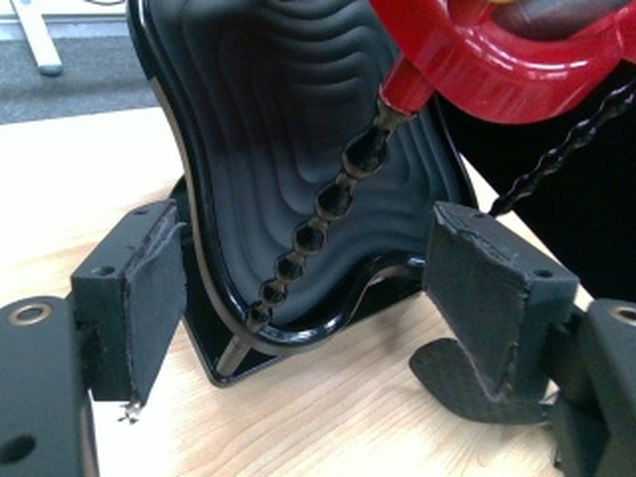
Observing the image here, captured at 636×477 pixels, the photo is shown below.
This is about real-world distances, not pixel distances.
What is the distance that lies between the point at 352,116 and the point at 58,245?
0.282 meters

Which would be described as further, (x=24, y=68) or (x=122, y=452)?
(x=24, y=68)

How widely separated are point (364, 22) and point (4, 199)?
364mm

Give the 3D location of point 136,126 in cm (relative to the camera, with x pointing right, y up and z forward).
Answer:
(-20.9, 12.9, 47.7)

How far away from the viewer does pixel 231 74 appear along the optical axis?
30.6cm

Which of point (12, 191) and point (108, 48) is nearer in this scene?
point (12, 191)

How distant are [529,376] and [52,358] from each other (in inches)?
3.16

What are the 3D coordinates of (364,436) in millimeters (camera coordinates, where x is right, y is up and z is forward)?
(40, -172, 380)

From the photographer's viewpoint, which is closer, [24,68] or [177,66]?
[177,66]

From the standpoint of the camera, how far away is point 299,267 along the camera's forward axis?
0.221 metres

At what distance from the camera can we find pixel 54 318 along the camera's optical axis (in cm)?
6.5

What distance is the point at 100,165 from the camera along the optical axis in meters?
0.428

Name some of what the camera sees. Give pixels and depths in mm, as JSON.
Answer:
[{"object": "black tray", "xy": [285, 128], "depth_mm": 328}]

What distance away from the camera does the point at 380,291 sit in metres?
0.464

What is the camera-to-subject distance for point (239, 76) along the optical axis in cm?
31.0

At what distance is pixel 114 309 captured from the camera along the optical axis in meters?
0.072

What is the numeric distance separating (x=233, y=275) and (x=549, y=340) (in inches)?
8.81

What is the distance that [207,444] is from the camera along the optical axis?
0.325 meters
